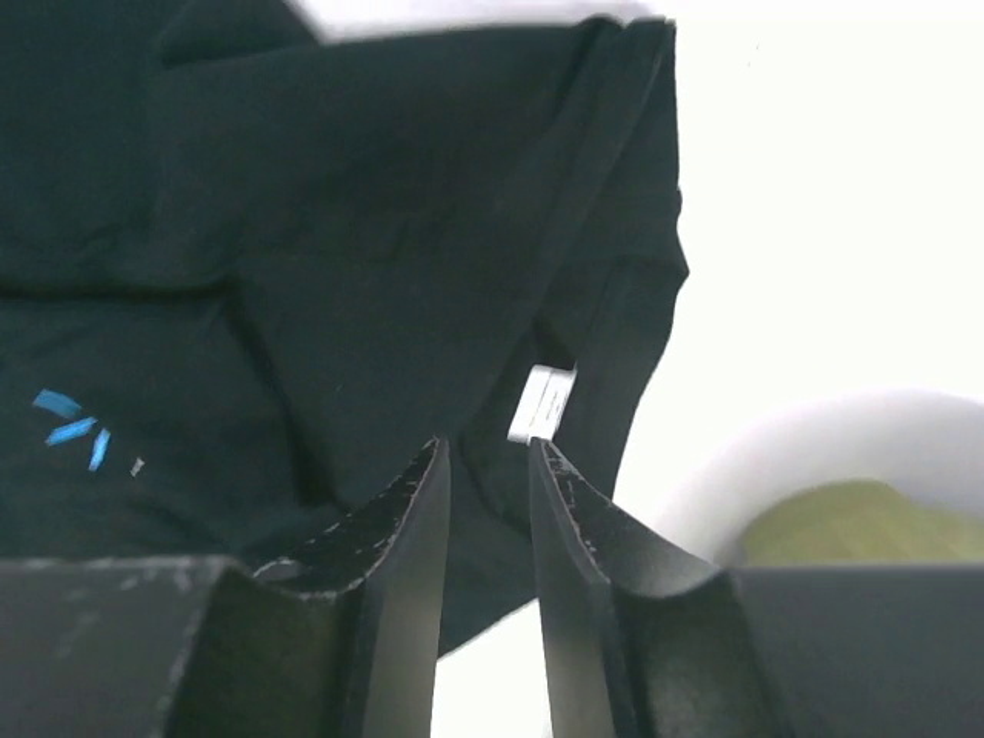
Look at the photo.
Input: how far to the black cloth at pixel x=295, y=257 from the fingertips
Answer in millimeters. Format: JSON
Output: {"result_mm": 127}
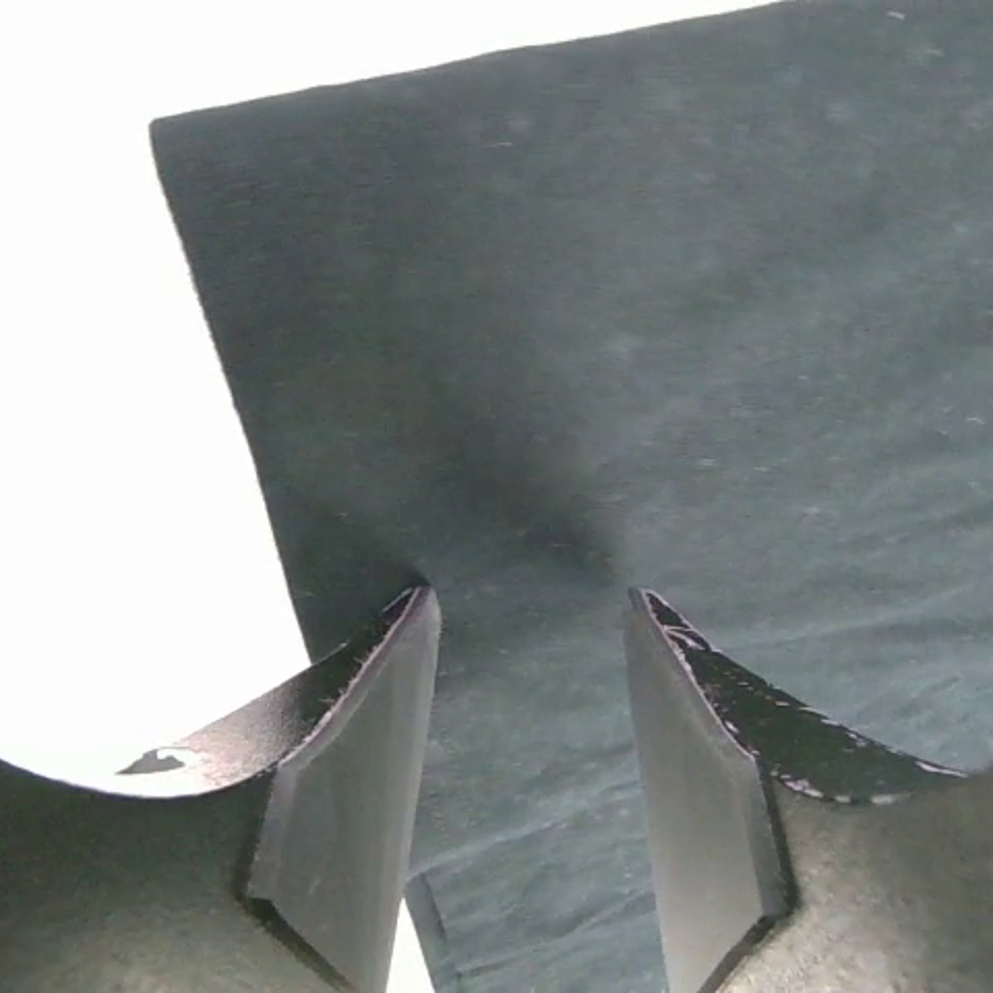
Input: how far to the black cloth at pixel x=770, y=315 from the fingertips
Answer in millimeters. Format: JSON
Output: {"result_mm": 67}
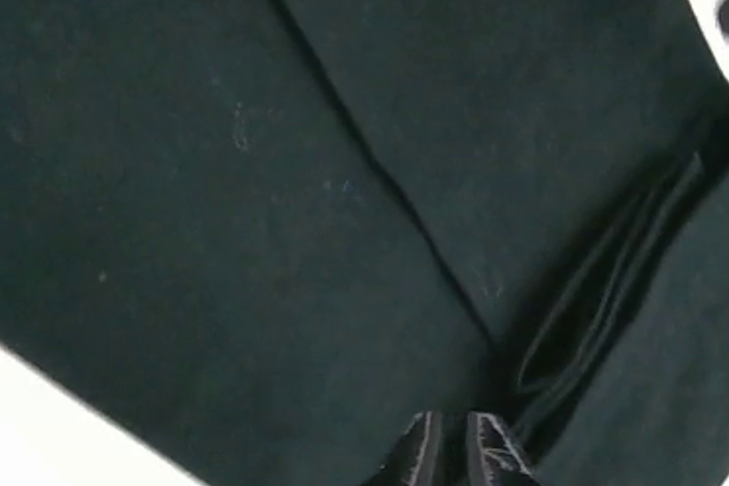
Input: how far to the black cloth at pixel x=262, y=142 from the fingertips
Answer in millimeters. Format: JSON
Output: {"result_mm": 96}
